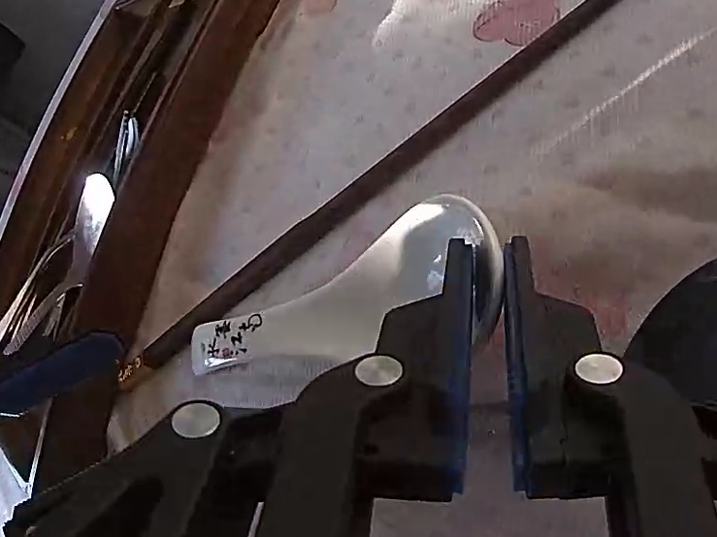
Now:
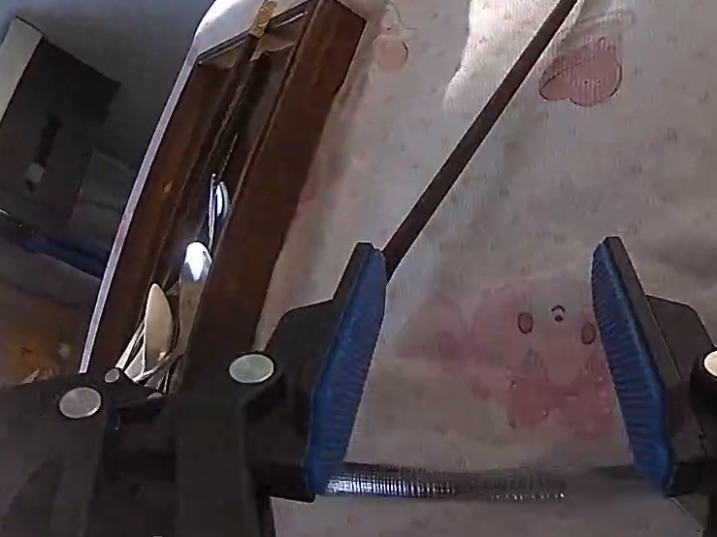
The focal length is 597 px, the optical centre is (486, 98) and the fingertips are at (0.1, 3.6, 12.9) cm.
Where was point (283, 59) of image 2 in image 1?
[206, 3]
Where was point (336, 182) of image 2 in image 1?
[252, 121]
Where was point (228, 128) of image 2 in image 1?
[144, 69]
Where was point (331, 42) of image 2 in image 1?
out of view
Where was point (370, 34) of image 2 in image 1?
out of view
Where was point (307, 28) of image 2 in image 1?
out of view
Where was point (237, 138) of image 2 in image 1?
[154, 76]
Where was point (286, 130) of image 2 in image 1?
[203, 71]
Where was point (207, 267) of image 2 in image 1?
[108, 208]
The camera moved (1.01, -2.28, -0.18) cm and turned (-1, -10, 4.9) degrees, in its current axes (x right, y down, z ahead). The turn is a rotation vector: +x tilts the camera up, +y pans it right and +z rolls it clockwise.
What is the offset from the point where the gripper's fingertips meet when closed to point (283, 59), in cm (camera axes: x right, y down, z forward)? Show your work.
In image 1: (206, 3)
Lens distortion: too large to triangulate
Depth ≈ 31.5 cm
Right of the camera ≈ -11.1 cm
Down from the camera ≈ -2.1 cm
From the fingertips = (right, down, depth) − fingertips = (-11.1, -2.1, 31.5) − (0.1, 3.6, 12.9) = (-11.2, -5.7, 18.6) cm
If I closed now, would that point be between the fingertips? no
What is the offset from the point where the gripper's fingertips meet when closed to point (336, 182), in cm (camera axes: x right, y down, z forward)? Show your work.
In image 1: (252, 121)
Lens distortion: small
With the camera's turn undone = (252, 121) rotated by (1, 10, -4.9) degrees = (368, 124)
Parallax in y = 124 − 182 = -58 px
Pixels from centre = 124 − 98 = 26 px
Depth = (focal length × move down − pixels from centre × move ahead) / parallax = (597 × (-2.28) − 26 × (-0.18)) / (-58) = (-1361.16 − (-4.68)) / (-58) = -1356.48 / (-58) = 23.4 cm
Right of the camera ≈ -6.1 cm
Down from the camera ≈ 3.4 cm
From the fingertips = (right, down, depth) − fingertips = (-6.1, 3.4, 23.4) − (0.1, 3.6, 12.9) = (-6.2, -0.2, 10.5) cm
If I closed now, would that point be between the fingertips? no
